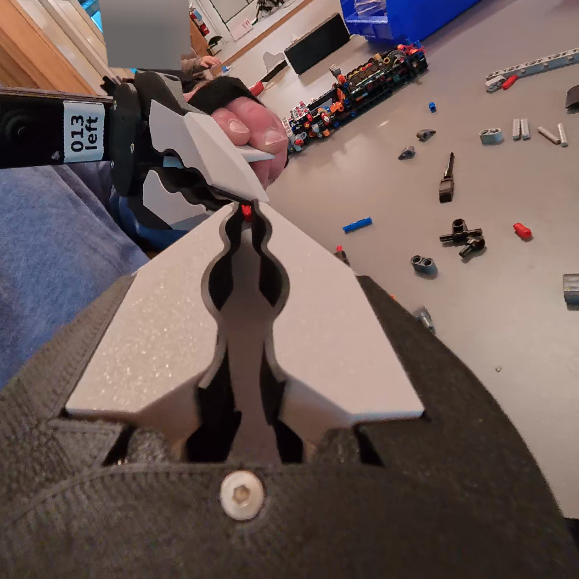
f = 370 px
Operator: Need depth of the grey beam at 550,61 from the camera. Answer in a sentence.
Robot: The camera sees the grey beam at 550,61 at a depth of 31.2 centimeters.
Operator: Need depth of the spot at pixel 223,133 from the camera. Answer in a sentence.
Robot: The camera sees the spot at pixel 223,133 at a depth of 16.7 centimeters.
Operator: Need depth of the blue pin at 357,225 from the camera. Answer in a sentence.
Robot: The camera sees the blue pin at 357,225 at a depth of 31.0 centimeters.
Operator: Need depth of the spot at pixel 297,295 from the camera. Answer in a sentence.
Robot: The camera sees the spot at pixel 297,295 at a depth of 9.1 centimeters.
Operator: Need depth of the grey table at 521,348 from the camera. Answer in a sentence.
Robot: The camera sees the grey table at 521,348 at a depth of 19.4 centimeters.
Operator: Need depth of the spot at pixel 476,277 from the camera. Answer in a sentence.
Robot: The camera sees the spot at pixel 476,277 at a depth of 23.0 centimeters.
